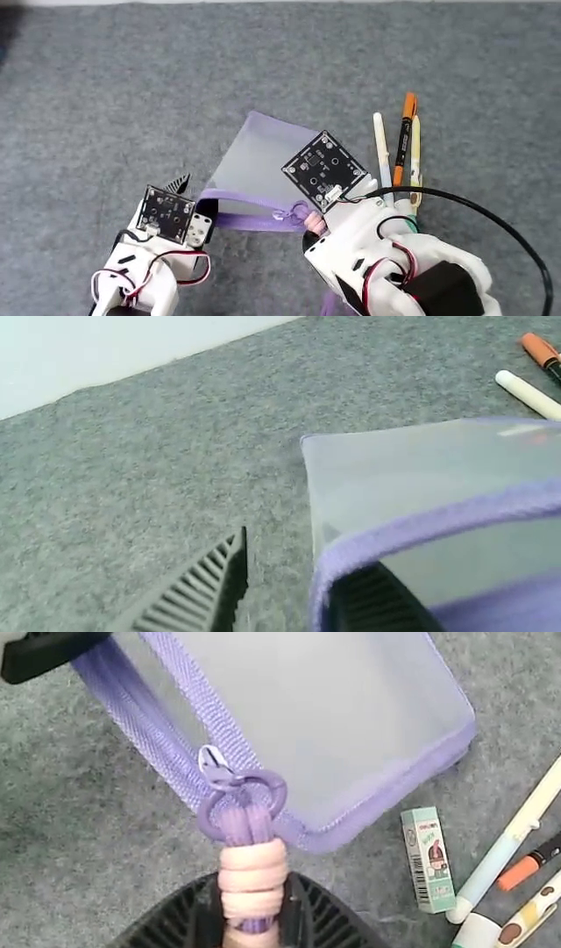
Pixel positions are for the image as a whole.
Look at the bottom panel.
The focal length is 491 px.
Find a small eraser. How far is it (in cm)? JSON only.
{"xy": [426, 856], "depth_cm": 28.3}
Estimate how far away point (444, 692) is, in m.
0.293
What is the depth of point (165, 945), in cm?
10.1
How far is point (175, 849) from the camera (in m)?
0.275
